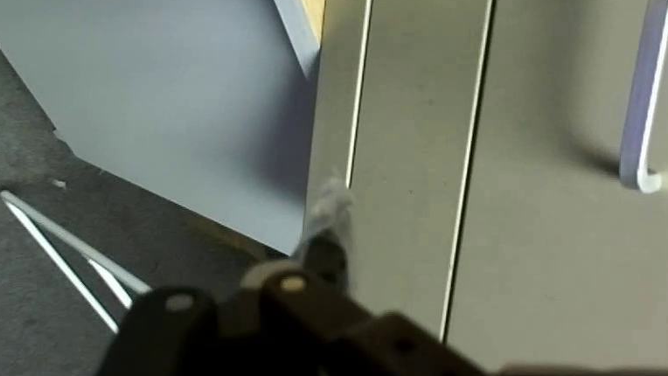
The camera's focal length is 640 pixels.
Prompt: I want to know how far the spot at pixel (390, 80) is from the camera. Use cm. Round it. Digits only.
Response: 37

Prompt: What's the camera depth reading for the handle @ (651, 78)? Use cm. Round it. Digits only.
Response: 24

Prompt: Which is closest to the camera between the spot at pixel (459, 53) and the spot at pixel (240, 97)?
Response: spot at pixel (459, 53)

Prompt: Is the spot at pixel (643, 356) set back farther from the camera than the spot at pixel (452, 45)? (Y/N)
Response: N

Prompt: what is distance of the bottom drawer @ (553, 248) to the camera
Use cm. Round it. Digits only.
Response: 31

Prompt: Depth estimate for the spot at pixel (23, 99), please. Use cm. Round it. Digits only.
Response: 110

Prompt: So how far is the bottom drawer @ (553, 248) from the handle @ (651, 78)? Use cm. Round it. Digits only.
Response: 10

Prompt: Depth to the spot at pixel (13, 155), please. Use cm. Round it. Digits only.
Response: 112

